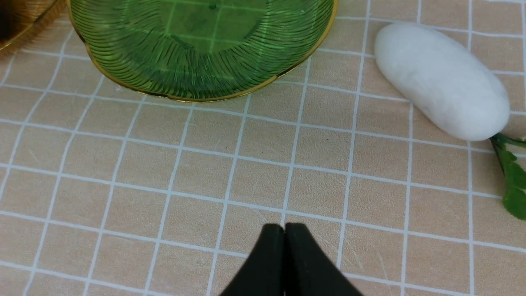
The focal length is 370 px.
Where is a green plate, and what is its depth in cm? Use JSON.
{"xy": [197, 49], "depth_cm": 36.8}
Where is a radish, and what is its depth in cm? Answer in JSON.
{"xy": [439, 77], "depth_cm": 30.6}
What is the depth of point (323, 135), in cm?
33.0
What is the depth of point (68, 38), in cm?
36.7
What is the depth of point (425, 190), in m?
0.314
